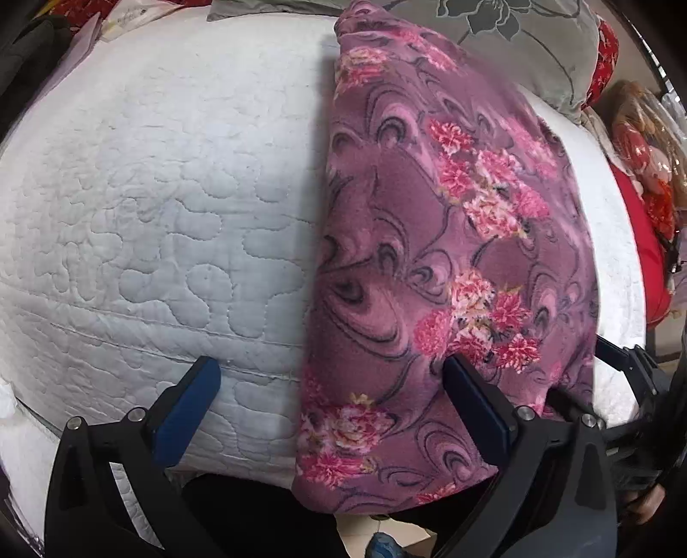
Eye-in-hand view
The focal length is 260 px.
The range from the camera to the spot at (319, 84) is 14.5 centimetres.
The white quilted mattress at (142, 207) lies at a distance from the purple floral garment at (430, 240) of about 14.5 centimetres.
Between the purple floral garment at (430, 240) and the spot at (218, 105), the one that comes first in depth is the purple floral garment at (430, 240).
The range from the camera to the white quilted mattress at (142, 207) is 11.2 centimetres.
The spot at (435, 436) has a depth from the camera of 9.1 centimetres.
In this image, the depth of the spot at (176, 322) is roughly 11.0 centimetres.
